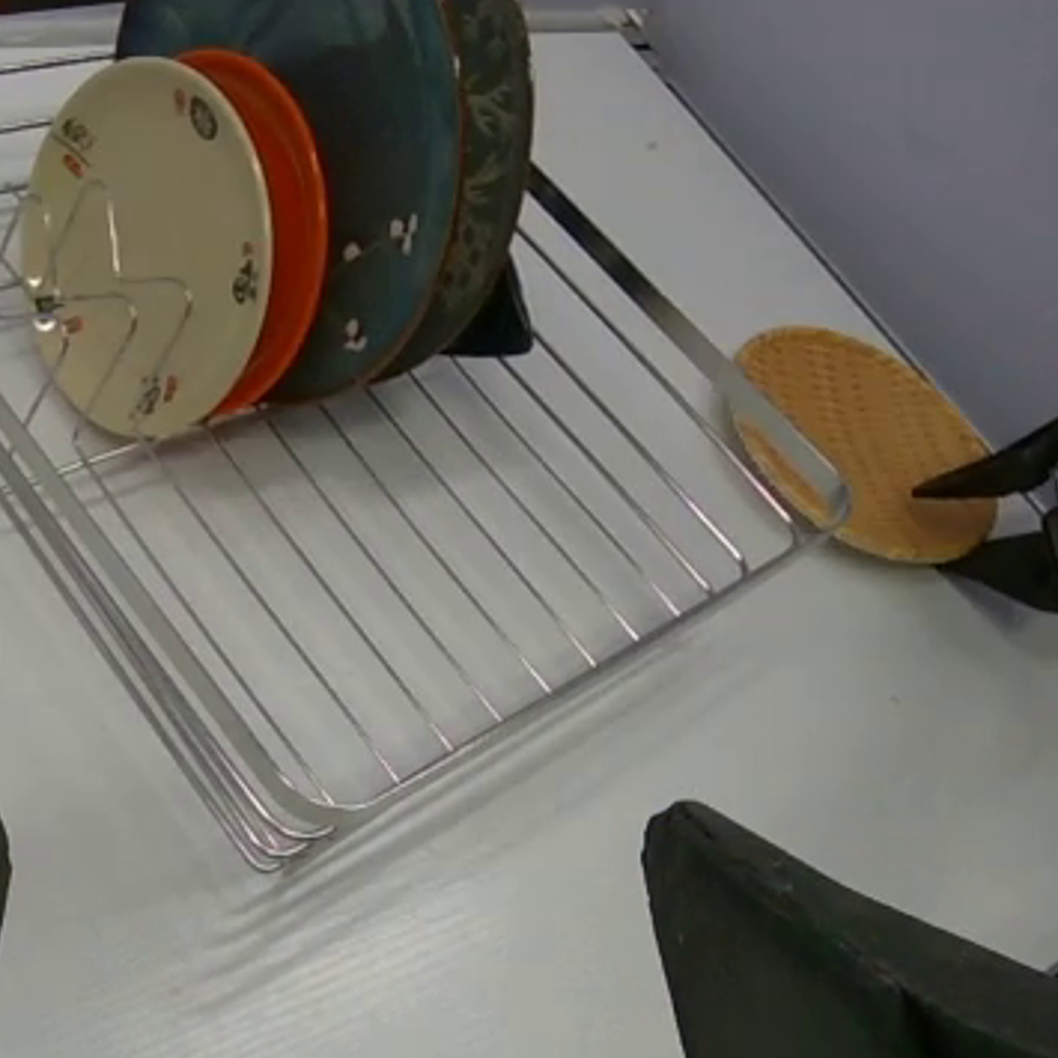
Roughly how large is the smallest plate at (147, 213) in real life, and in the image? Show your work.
Actual span ≈ 15.0 cm
Opposite edges: (146, 58), (146, 436)
Span in pixels = 436 - 58 = 378 px
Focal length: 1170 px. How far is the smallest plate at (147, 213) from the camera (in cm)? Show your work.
Distance = focal length × actual span / span in pixels = 1170 × 15.0 / 378 = 46.4 cm
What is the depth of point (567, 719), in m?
0.531
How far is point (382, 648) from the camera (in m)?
0.519
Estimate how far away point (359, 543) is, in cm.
54.4
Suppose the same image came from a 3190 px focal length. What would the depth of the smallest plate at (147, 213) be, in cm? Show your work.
Distance = focal length × actual span / span in pixels = 3190 × 15.0 / 378 = 126.6 cm
